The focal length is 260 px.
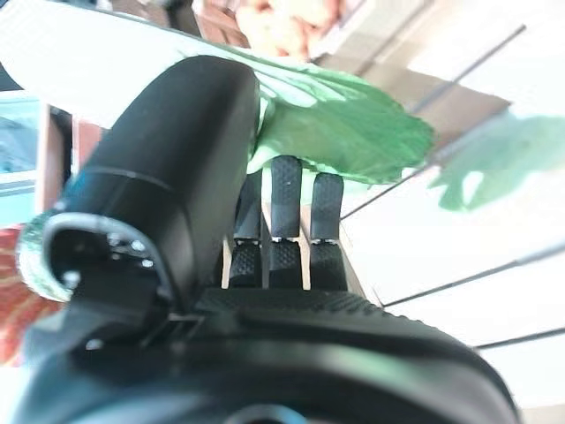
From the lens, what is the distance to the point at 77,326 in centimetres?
5.1

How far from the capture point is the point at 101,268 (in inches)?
2.16

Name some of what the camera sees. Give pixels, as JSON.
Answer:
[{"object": "green leaves", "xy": [353, 132]}]
